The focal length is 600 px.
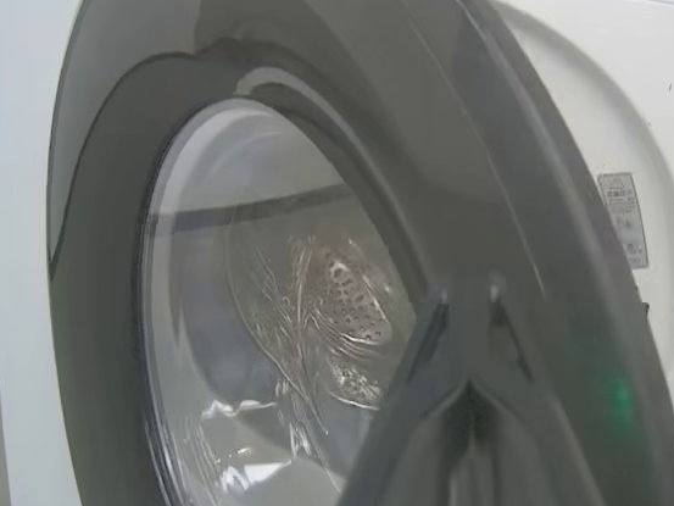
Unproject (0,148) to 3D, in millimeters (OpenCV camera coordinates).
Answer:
(-210, -69, 434)

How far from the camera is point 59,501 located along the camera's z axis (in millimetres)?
544

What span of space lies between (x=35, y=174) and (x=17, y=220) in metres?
0.038

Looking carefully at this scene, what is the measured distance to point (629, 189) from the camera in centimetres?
40.5

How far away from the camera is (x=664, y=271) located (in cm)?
42.1

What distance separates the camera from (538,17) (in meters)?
0.361

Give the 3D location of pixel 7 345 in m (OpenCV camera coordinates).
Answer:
(-0.230, 0.064, 0.504)

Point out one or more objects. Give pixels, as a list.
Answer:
- door (109, 123)

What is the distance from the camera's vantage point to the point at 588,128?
392mm

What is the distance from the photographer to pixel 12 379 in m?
0.512

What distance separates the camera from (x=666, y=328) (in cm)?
43.0

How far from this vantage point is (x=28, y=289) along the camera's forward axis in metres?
0.477
